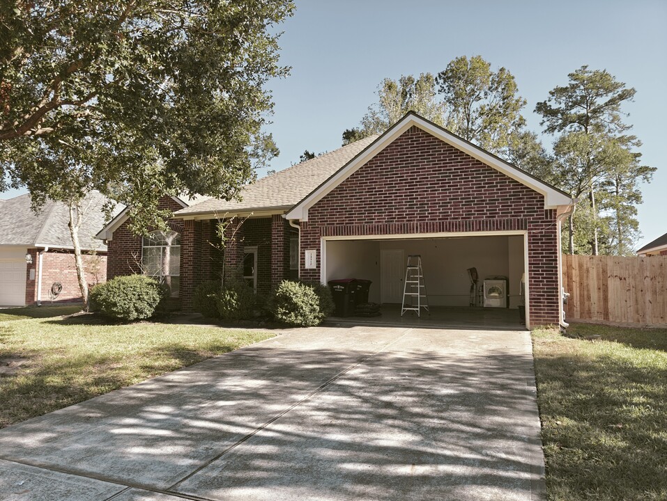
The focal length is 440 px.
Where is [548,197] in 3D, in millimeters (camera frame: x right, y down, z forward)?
(5019, -1226, 10211)

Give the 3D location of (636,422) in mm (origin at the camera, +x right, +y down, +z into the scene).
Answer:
(2906, 1647, 4199)

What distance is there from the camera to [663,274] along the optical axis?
10984 millimetres

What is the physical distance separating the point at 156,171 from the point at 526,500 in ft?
29.6

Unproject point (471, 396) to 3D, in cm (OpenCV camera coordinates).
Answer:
(164, 174, 521)

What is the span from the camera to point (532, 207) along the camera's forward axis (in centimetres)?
1047

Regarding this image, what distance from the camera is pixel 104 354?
26.0ft

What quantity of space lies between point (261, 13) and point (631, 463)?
8933 millimetres

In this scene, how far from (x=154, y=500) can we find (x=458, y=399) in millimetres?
3429

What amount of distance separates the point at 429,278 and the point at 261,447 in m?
16.8

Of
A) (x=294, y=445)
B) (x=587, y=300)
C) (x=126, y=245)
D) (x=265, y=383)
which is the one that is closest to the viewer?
(x=294, y=445)

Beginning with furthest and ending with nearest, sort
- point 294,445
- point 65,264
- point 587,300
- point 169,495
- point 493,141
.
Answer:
1. point 493,141
2. point 65,264
3. point 587,300
4. point 294,445
5. point 169,495

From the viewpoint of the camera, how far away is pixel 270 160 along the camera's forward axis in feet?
117

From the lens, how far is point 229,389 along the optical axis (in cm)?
563

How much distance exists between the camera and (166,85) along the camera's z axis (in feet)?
29.8

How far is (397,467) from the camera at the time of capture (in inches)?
133

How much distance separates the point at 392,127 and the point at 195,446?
31.8 ft

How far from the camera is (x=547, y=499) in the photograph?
2.89 meters

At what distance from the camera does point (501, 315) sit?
14.4 meters

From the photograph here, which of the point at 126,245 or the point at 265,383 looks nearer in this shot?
the point at 265,383

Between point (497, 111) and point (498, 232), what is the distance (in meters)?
23.7

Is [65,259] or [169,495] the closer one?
[169,495]

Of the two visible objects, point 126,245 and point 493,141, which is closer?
point 126,245
